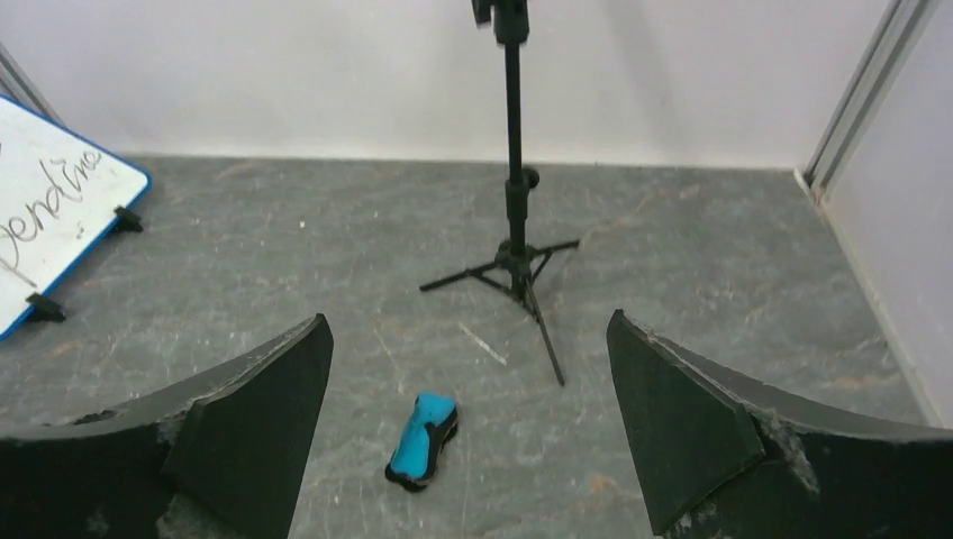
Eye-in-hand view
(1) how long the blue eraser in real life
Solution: 79 mm, roughly.
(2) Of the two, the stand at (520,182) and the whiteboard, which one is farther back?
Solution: That would be the whiteboard.
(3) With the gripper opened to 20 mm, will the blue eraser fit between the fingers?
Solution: No.
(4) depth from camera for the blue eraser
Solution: Depth: 399 mm.
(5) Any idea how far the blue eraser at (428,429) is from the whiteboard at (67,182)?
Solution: Just about 597 mm.
